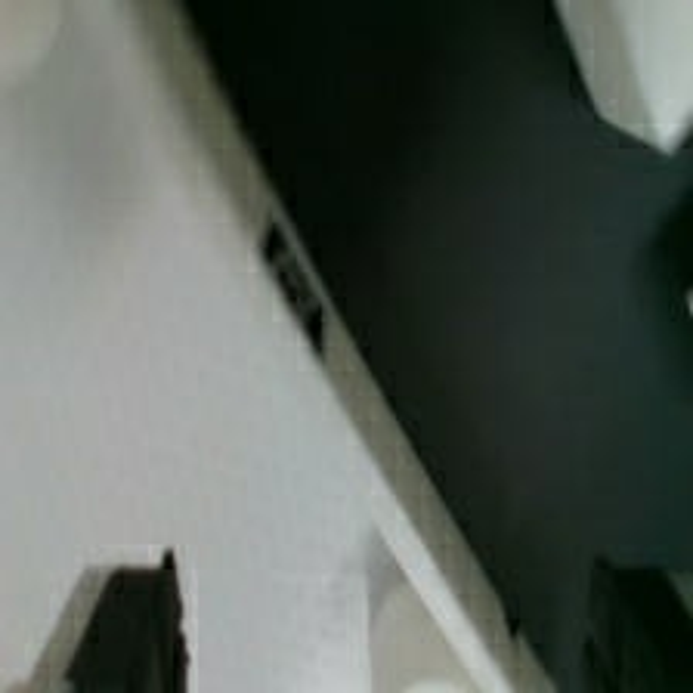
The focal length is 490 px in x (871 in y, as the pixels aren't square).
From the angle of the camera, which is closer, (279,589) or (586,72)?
(586,72)

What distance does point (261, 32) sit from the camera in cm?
12.8

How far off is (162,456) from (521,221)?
0.378 ft

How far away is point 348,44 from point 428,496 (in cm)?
7.8

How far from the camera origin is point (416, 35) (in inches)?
5.09

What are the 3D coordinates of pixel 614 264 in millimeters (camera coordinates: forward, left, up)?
(144, -77, 13)

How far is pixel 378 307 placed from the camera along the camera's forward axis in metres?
0.145

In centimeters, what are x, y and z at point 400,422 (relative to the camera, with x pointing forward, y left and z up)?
(15.3, -1.5, -1.4)

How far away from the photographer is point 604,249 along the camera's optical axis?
0.469ft

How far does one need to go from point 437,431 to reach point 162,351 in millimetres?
85

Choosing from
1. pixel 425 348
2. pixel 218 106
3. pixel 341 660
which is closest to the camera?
pixel 218 106

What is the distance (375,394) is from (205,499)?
5.8 centimetres

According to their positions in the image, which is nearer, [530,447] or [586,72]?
[586,72]

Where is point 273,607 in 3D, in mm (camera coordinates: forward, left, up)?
(165, 26, -51)

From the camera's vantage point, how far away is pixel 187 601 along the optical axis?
0.163m

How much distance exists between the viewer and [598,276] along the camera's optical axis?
5.70 inches

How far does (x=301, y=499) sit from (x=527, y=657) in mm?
85

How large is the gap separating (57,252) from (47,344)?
0.055ft

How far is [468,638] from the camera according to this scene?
13.8 centimetres

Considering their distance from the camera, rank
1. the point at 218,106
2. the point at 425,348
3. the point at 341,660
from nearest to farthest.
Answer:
the point at 218,106, the point at 425,348, the point at 341,660

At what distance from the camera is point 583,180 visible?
13.9 centimetres

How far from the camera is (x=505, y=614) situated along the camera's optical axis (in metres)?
0.171

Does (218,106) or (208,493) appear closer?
(218,106)
